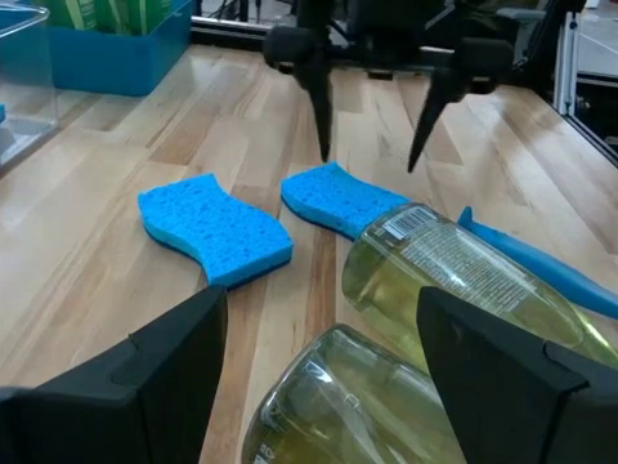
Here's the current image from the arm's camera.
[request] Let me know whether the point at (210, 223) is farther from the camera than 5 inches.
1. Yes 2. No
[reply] 1.
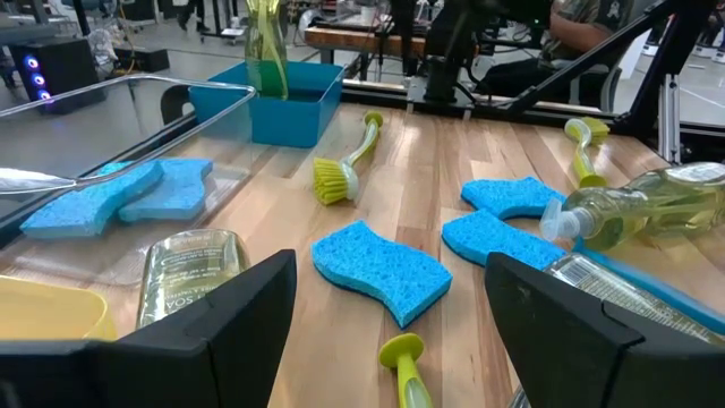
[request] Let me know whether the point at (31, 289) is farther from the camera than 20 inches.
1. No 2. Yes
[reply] 1.
